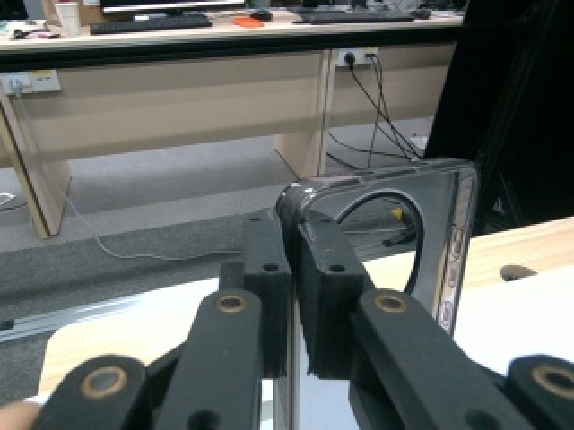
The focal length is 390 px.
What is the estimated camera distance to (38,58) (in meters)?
0.86

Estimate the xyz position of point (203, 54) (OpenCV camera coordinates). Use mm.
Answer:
(-207, -397, 946)

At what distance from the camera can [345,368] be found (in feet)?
0.27

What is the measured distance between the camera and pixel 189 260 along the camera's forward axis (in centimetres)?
148.1

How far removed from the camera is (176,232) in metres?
1.63

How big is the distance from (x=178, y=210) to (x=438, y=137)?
113.0cm

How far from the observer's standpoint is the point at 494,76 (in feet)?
4.29

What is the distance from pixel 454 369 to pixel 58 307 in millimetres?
1476

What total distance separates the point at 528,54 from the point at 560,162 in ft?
1.11

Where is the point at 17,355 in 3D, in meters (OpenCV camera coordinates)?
(-0.809, 0.423, 1.092)

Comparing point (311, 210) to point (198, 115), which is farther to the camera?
point (198, 115)

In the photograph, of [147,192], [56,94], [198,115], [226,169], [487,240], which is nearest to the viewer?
[487,240]

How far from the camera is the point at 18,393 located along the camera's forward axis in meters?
1.00

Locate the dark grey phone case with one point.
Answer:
(413, 233)

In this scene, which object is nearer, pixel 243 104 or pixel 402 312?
pixel 402 312

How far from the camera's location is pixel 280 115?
1630 mm

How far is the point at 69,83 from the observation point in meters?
1.29

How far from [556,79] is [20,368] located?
1780 millimetres
